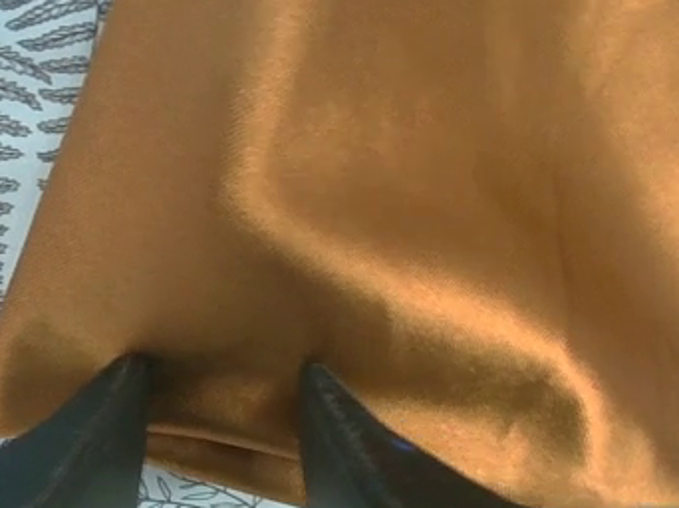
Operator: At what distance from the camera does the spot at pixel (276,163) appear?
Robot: roughly 5.3 inches
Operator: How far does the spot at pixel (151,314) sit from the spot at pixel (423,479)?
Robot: roughly 2.7 inches
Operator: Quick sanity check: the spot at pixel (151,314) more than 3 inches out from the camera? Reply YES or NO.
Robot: YES
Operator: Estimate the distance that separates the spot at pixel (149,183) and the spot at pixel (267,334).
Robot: roughly 1.4 inches
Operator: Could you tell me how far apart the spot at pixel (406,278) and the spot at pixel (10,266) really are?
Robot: roughly 2.8 inches
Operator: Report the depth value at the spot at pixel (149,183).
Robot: roughly 5.3 inches
